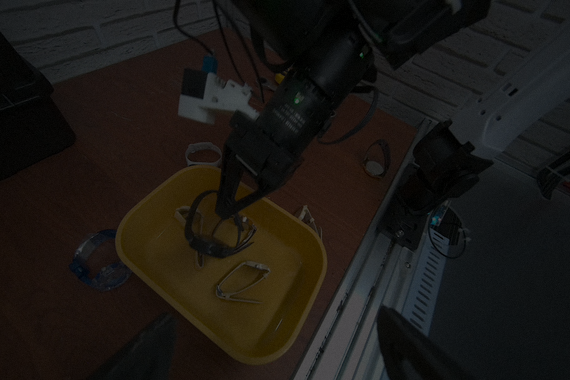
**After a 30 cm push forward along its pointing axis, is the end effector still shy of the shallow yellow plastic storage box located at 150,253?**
Nope.

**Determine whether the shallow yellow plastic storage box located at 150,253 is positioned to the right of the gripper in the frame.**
Nope.

